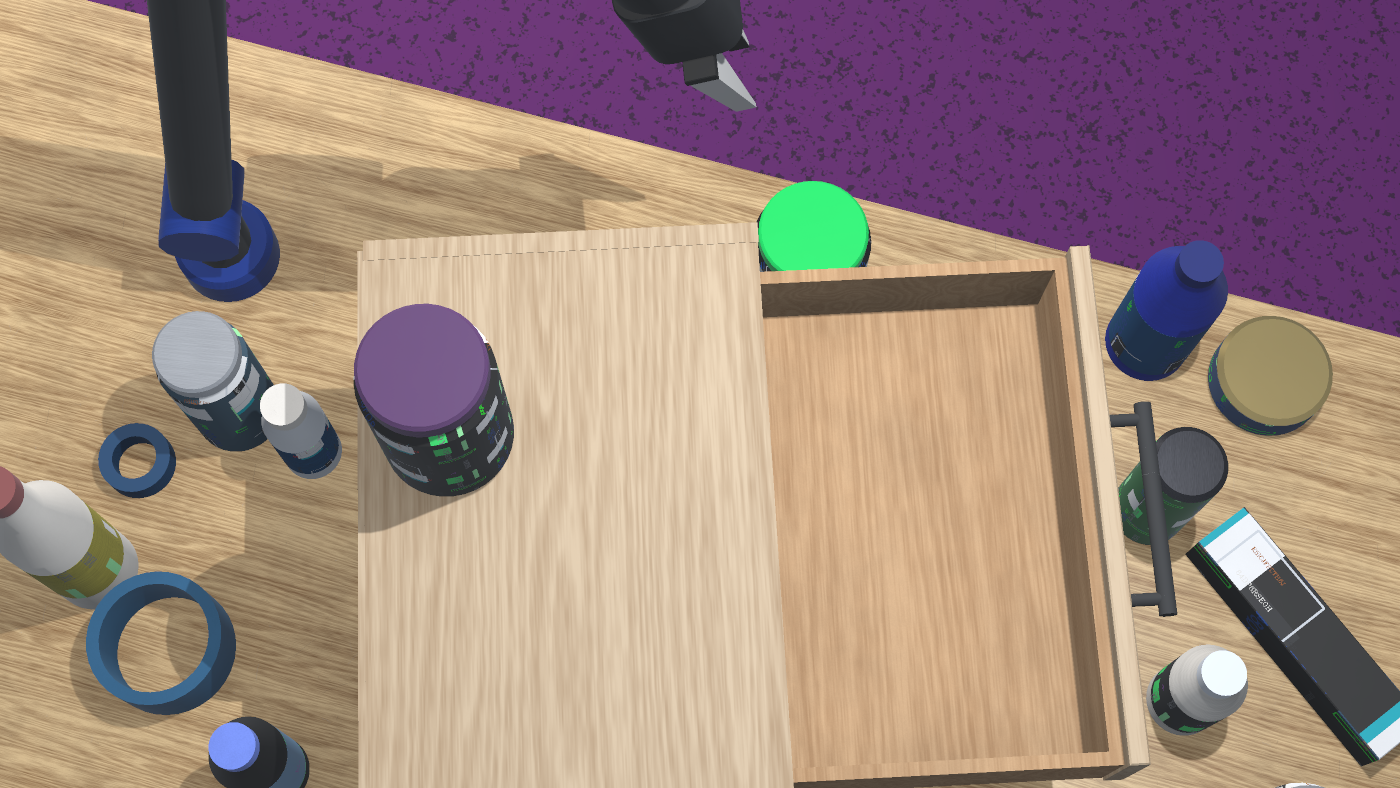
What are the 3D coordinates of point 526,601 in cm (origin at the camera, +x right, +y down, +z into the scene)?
(-9.9, 11.9, 114.3)

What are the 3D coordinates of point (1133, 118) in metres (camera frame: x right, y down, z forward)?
(0.529, -0.336, 2.436)

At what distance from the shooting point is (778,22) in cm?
247.2

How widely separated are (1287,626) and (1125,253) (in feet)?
3.418

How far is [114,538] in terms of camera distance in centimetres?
139.1

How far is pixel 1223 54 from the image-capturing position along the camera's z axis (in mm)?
2462

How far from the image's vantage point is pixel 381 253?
3.953 ft

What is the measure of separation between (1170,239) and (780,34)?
53.7 centimetres

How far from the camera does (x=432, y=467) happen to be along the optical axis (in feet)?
3.586

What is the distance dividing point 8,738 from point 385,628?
42.8 centimetres

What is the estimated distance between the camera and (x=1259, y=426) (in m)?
1.462

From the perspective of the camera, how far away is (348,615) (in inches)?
56.64

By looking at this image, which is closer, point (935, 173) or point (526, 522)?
point (526, 522)

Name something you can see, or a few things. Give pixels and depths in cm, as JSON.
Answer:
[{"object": "bottle", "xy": [1167, 310], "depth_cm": 137.6}, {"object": "jar", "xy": [434, 399], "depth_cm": 103.9}]

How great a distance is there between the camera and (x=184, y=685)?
4.511ft

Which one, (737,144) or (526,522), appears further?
(737,144)

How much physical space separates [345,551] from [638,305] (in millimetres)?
378

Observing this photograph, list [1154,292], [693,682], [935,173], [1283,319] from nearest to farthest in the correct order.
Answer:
[693,682], [1154,292], [1283,319], [935,173]
